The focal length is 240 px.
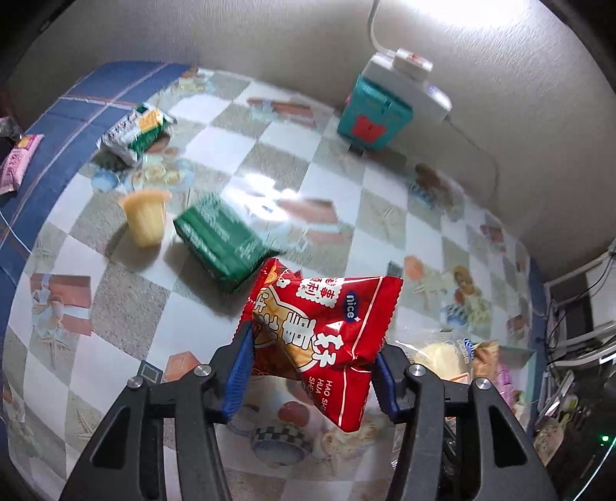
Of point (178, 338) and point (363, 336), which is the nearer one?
point (363, 336)

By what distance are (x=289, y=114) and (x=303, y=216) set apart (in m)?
0.167

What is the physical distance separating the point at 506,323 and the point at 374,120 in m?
0.384

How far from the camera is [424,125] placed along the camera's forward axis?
292mm

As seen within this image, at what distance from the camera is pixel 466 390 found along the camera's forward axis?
0.064 metres

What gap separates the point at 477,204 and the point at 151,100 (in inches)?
22.34

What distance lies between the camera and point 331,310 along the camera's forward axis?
0.100 meters

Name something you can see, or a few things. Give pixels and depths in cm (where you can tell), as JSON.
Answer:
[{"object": "green-and-white packet", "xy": [134, 133], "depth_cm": 16.4}, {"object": "pink packet", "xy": [17, 165]}, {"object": "red snack packet", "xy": [323, 327], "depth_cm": 9.8}, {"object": "green packet", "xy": [219, 241], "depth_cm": 16.2}, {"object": "teal box", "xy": [373, 115], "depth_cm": 24.2}, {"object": "yellow jelly cup", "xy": [146, 216], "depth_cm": 14.3}]

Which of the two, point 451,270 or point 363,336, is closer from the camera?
point 363,336

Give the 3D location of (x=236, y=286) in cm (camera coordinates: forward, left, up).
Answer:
(16.4, 5.0, -1.5)

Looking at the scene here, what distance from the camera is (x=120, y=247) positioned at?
0.507 feet

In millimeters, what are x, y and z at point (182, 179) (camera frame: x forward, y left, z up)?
(194, 119, 82)

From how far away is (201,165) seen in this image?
205mm

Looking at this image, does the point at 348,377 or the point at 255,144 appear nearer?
the point at 348,377

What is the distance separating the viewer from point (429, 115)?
0.221 metres

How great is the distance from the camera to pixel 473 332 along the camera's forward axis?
0.828ft

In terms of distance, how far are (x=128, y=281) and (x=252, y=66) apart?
345mm

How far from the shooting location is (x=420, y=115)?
280mm
